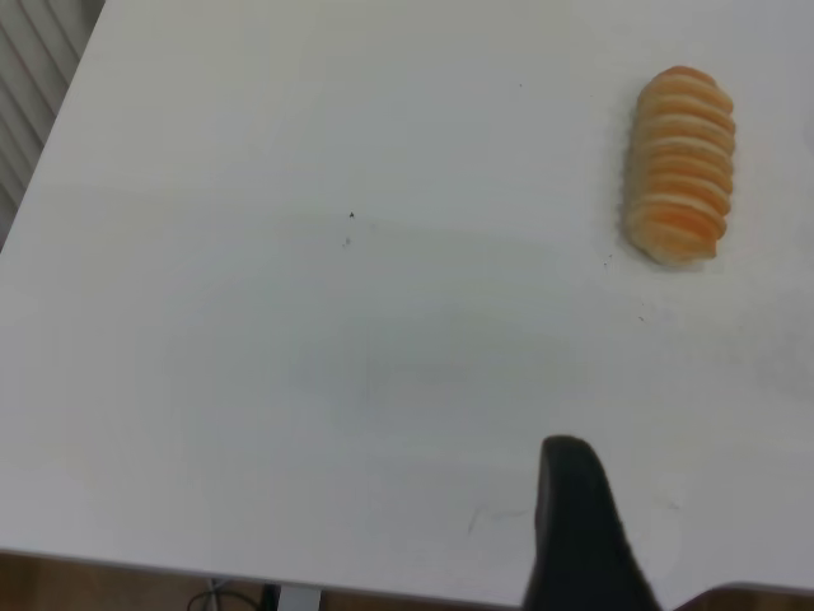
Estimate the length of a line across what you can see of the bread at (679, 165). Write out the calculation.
Real span ≈ 6.2 cm
Edges: (630, 162), (731, 170)
Span in the image = √((731 − 630)² + (170 − 162)²) = 101 px
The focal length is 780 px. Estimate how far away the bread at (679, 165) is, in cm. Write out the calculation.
Depth = focal length × real span / span in the image = 780 × 6.2 / 101 = 47.9 cm
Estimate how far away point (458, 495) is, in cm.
42.4
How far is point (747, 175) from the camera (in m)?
0.53
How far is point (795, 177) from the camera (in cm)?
53.1
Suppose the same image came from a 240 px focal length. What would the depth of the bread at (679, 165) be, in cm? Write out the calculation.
Depth = focal length × real span / span in the image = 240 × 6.2 / 101 = 14.7 cm
